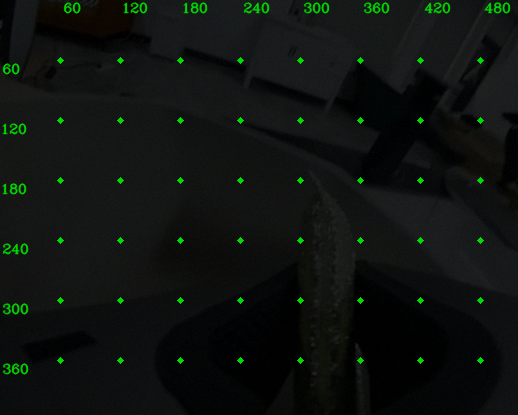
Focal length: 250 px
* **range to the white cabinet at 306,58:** 2.26 metres
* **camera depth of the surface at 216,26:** 2.36 metres
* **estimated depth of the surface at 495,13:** 1.84 metres
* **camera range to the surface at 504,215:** 0.37 metres
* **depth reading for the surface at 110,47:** 2.17 metres
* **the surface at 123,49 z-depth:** 2.24 metres
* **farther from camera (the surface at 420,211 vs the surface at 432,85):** The surface at 420,211
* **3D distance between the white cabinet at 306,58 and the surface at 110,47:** 2.05 metres
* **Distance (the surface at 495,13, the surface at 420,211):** 4.36 metres
